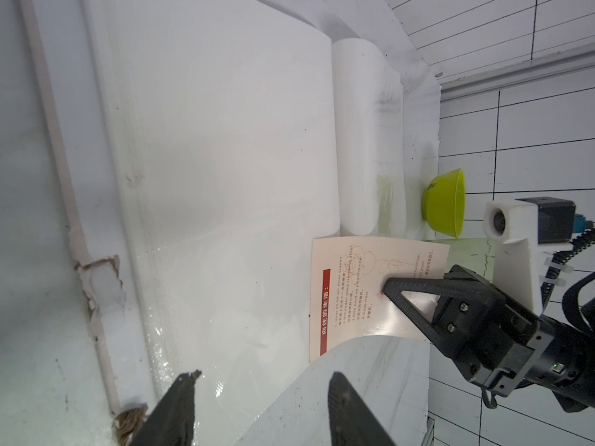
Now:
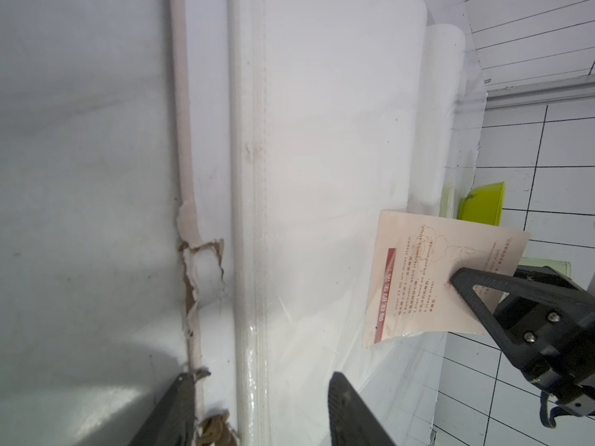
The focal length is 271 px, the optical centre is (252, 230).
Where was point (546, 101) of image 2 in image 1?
[498, 88]
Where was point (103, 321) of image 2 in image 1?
[3, 333]
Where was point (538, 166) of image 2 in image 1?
[498, 149]
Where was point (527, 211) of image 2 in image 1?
[493, 193]
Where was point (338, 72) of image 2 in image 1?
[233, 98]
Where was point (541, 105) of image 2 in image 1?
[493, 92]
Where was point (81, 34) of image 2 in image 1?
out of view
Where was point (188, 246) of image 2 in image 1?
[79, 264]
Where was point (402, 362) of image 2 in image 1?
[371, 352]
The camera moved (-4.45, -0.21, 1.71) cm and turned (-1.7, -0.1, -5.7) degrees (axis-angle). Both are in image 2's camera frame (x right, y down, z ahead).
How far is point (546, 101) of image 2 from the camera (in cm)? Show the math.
Match in image 1: (498, 88)
Lens distortion: small, but non-square pixels can throw off triangulation
Depth ≈ 51.1 cm
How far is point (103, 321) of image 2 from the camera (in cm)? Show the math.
Match in image 1: (3, 333)
Lens distortion: small, but non-square pixels can throw off triangulation
Depth ≈ 7.3 cm
